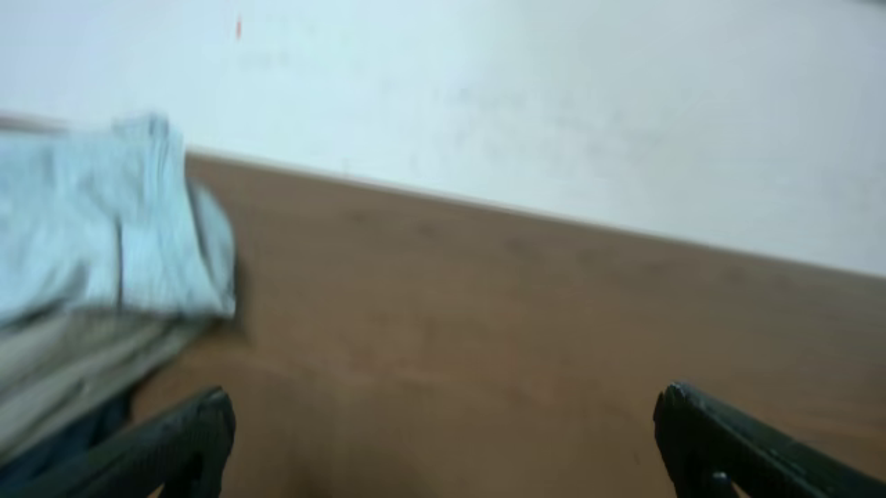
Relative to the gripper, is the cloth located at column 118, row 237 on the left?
Yes

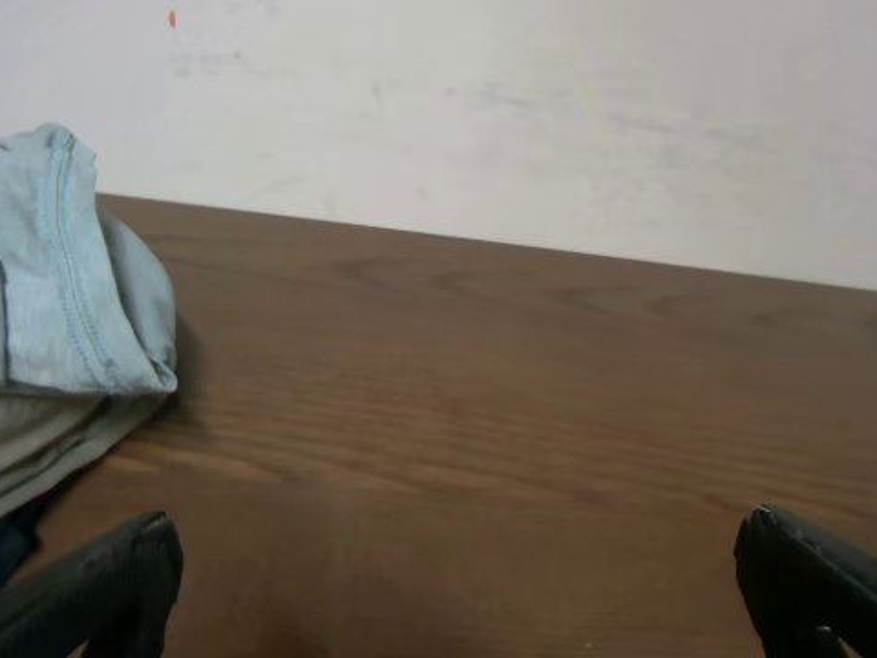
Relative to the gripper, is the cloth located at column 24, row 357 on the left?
Yes

